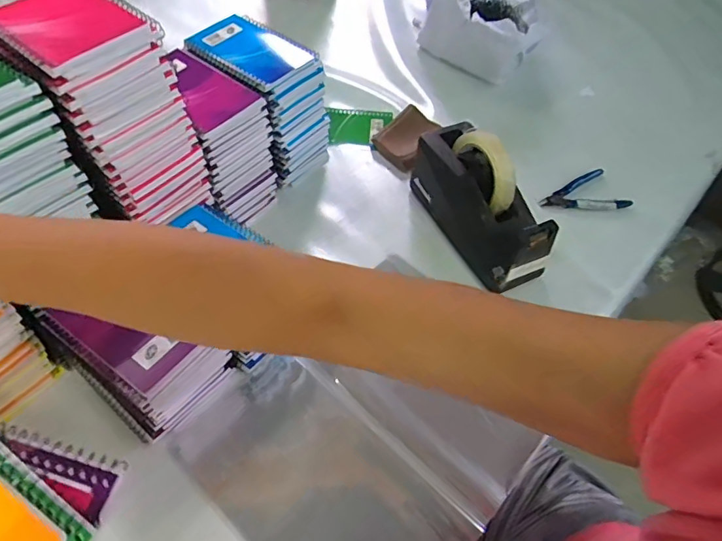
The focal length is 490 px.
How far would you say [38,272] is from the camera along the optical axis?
0.828 feet

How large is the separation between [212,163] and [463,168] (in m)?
0.284

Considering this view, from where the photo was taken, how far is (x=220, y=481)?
1.627ft

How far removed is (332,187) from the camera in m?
0.685

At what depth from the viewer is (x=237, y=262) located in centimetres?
28.2

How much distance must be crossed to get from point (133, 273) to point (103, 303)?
0.022m

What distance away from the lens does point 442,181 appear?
599 millimetres

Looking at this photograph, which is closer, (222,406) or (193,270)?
(193,270)

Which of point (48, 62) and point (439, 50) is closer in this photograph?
point (48, 62)

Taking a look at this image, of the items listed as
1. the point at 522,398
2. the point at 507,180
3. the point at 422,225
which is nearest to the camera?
the point at 522,398

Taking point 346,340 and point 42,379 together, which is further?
point 42,379

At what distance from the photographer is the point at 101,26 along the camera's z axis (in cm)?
37.1

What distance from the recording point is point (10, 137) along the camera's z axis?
345mm

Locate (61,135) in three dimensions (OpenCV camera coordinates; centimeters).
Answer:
(-22.3, -10.1, 36.6)

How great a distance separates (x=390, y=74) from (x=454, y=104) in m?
0.156

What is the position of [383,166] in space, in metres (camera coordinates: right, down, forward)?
(0.032, -0.149, 0.705)

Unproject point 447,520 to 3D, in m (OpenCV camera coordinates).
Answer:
(0.079, 0.229, 0.449)

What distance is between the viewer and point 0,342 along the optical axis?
41.2 cm

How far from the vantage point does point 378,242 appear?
0.629 meters

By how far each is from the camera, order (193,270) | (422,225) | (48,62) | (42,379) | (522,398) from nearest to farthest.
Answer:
(522,398) → (193,270) → (48,62) → (42,379) → (422,225)

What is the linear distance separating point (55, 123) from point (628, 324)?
39.6 cm

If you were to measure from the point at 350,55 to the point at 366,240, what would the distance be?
1.429 feet

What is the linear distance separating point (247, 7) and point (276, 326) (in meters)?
0.842
